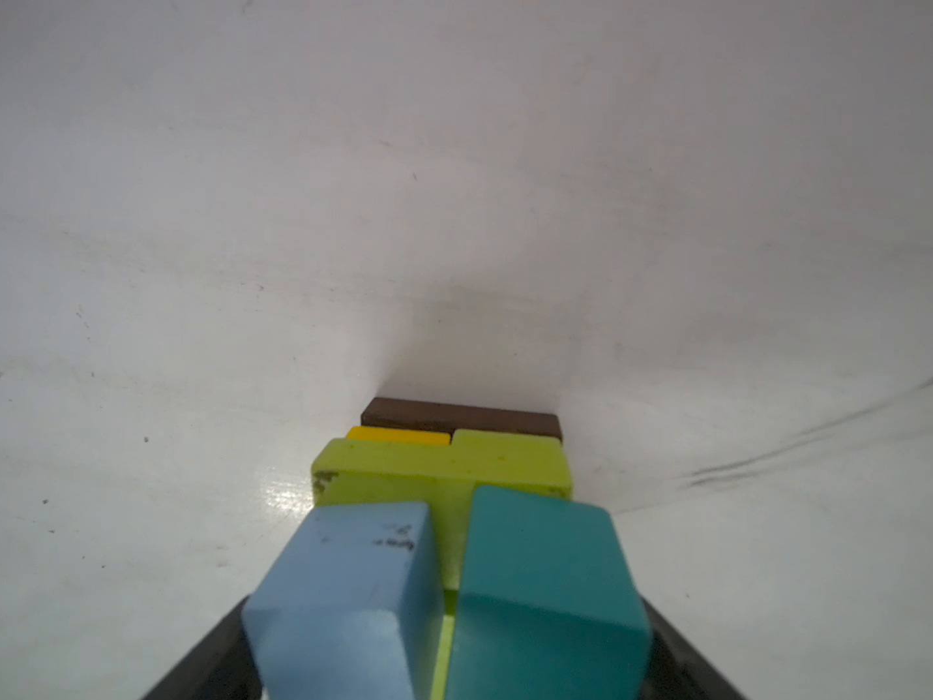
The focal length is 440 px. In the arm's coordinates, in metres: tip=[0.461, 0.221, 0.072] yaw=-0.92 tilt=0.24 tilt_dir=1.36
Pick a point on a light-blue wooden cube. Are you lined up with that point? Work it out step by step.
Light-blue wooden cube: pixel (345, 630)
Where the gripper would land: (436, 621)
Error right in the image: about -0.012 m
Error up in the image: about 0.014 m, after correcting for the viewing angle (in raw pixels, the point is below the landing spot)
Image right, in the arm's axes = (cos(yaw), sin(yaw)) = (cos(-0.92), sin(-0.92)) = (0.606, -0.796)
Image up, in the arm's axes = (-sin(yaw), cos(yaw)) = (0.796, 0.606)
Move = error right * image right + error up * image up = -0.012 * (0.606, -0.796) + 0.014 * (0.796, 0.606) = (0.004, 0.018) m
New position = tip + move = (0.461, 0.221) + (0.004, 0.018) = (0.465, 0.239) m
Length of the move = sqrt(0.004^2 + 0.018^2) = 0.018 m
Lined up (within 0.02 m)? 0.018 < 0.02, so yes
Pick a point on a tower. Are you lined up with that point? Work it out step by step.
Tower: pixel (441, 468)
Where the gripper would land: (436, 621)
Error right in the image: about -0.001 m
Error up in the image: about 0.026 m
Image right, in the arm's axes = (cos(yaw), sin(yaw)) = (cos(-0.92), sin(-0.92)) = (0.606, -0.796)
Image up, in the arm's axes = (-sin(yaw), cos(yaw)) = (0.796, 0.606)
Move = error right * image right + error up * image up = -0.001 * (0.606, -0.796) + 0.026 * (0.796, 0.606) = (0.020, 0.017) m
New position = tip + move = (0.461, 0.221) + (0.020, 0.017) = (0.481, 0.238) m
Length of the move = sqrt(0.020^2 + 0.017^2) = 0.026 m
Lined up (within 0.02 m)? 0.026 >= 0.02, so no
